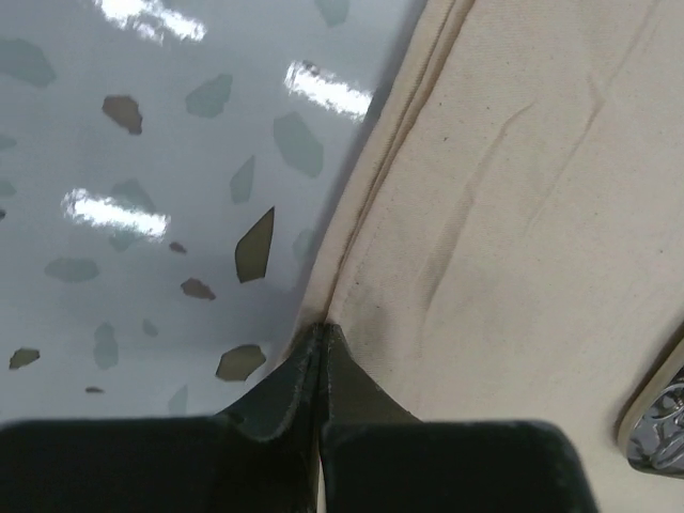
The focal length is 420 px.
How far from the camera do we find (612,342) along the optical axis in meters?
0.188

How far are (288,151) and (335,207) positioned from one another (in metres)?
0.023

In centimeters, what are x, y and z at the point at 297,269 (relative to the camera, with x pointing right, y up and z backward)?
(-1.7, -0.3, -14.1)

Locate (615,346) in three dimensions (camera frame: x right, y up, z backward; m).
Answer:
(0.123, -0.040, -0.190)

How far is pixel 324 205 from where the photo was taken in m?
0.135

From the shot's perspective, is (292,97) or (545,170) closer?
(292,97)

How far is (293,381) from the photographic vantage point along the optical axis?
0.302ft

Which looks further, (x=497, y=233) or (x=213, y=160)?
(x=497, y=233)

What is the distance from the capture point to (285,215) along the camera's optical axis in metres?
0.133

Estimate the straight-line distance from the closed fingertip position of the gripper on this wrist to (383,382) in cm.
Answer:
3.7

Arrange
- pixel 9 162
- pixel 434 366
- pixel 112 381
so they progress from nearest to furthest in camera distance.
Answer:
pixel 9 162
pixel 112 381
pixel 434 366

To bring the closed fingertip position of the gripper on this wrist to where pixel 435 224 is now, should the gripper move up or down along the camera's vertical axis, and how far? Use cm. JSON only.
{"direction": "up", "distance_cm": 3.7}

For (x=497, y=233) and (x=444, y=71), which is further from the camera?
(x=497, y=233)

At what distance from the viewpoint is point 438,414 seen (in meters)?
0.181

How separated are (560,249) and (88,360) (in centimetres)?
17.4

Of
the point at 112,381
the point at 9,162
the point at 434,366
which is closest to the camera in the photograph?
the point at 9,162

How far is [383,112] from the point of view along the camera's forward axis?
12.6 cm

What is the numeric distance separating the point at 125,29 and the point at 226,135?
0.113 feet

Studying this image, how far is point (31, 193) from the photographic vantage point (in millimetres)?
113

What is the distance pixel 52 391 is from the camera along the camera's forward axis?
13.8 cm

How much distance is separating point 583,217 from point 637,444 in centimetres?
14.1

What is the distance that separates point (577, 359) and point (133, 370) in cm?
18.4

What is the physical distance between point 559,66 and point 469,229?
0.193ft

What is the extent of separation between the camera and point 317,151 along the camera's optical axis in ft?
0.418

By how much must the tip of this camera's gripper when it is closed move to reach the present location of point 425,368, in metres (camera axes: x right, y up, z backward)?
(0.039, -0.019, -0.020)

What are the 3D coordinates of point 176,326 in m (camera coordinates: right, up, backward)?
(-0.058, -0.022, -0.139)

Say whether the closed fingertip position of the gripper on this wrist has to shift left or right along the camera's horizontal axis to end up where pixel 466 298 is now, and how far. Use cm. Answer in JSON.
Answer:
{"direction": "right", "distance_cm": 5.3}
